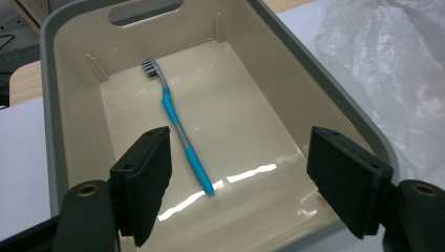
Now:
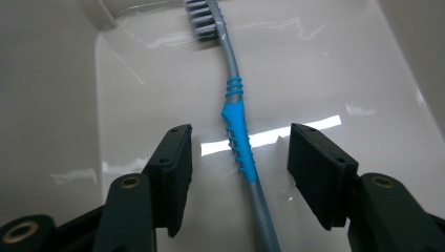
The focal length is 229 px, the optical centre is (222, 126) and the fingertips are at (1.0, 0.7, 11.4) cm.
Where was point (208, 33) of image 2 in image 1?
[151, 72]
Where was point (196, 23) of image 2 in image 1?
[146, 69]
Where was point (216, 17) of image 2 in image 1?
[154, 65]
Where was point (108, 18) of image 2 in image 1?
[105, 75]
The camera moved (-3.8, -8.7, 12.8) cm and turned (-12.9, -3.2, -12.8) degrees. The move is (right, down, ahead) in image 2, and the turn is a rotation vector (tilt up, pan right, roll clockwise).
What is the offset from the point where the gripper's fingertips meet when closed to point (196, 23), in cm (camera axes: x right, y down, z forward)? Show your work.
Match in image 1: (146, 69)
Lens distortion: small
Without the rotation = (146, 69) rotated by (12.9, 3.2, 12.8) degrees = (175, -4)
Shift in y = -4 - 23 = -27 px
Pixels from centre = -4 - 126 = -130 px
Depth = (focal length · move down - pixels from centre · move ahead) / shift = (229 · (-8.7) - (-130) · 12.8) / (-27) = (-1992.3 - (-1664)) / (-27) = -328.3 / (-27) = 12.2 cm
Right of the camera = (x - centre x) · depth / focal length = (196 - 222) · 12.2 / 229 = -1.4 cm
Down from the camera = (y - centre y) · depth / focal length = (23 - 126) · 12.2 / 229 = -5.5 cm
Offset = (right, down, depth) - fingertips = (-1.4, -5.5, 12.2) - (1.0, 0.7, 11.4) = (-2.4, -6.2, 0.8) cm
Is that point where the fingertips would close? no
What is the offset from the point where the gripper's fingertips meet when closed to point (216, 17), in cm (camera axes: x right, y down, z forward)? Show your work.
Match in image 1: (154, 65)
Lens distortion: small
Without the rotation = (154, 65) rotated by (12.9, 3.2, 12.8) degrees = (184, -7)
Shift in x = 184 - 216 = -32 px
Pixels from centre = 184 - 222 = -38 px
Depth = (focal length · move right - pixels from centre · move ahead) / shift = (229 · (-3.8) - (-38) · 12.8) / (-32) = (-870.2 - (-486.4)) / (-32) = -383.8 / (-32) = 12.0 cm
Right of the camera = (x - centre x) · depth / focal length = (216 - 222) · 12.0 / 229 = -0.3 cm
Down from the camera = (y - centre y) · depth / focal length = (17 - 126) · 12.0 / 229 = -5.7 cm
Offset = (right, down, depth) - fingertips = (-0.3, -5.7, 12.0) - (1.0, 0.7, 11.4) = (-1.3, -6.4, 0.6) cm
Is that point where the fingertips would close? no
